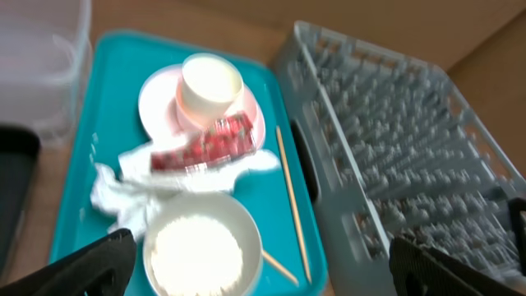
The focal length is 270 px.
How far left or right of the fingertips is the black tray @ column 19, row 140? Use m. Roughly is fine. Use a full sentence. The left-right offset of the black tray @ column 19, row 140 with respect to the end effector is 0.24 m left.
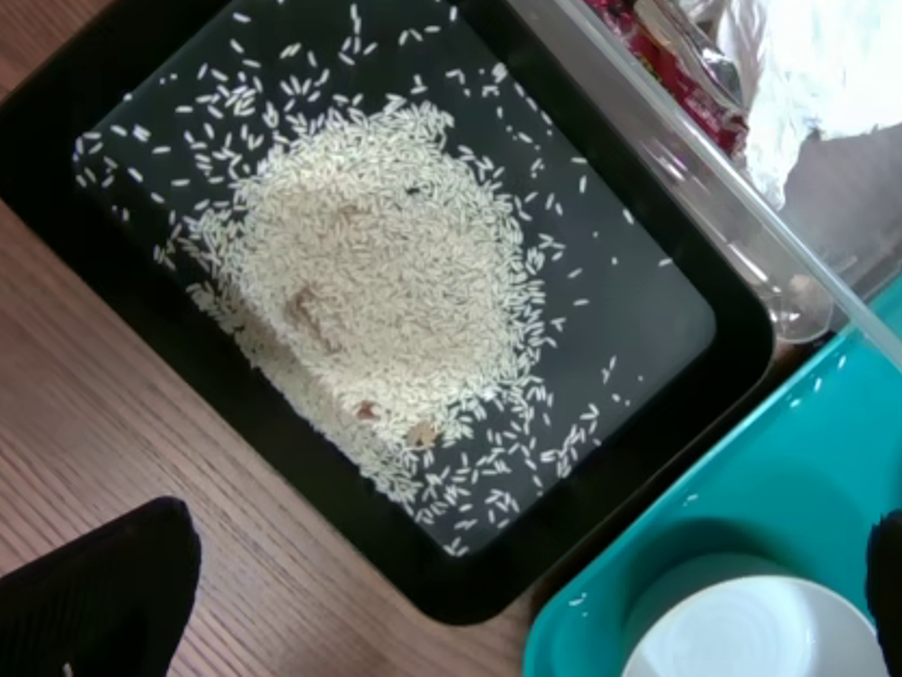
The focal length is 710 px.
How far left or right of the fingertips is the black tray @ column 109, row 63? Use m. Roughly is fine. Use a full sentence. The left-right offset of the black tray @ column 109, row 63 with respect to the end effector is 0.17 m left.
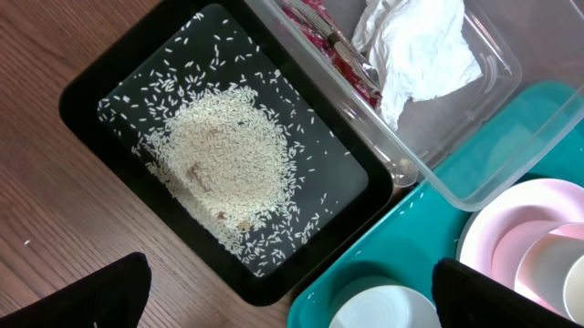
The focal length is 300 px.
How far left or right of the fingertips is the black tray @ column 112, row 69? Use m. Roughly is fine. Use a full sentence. The left-right offset of the black tray @ column 112, row 69 with respect to the end effector is 0.17 m left.
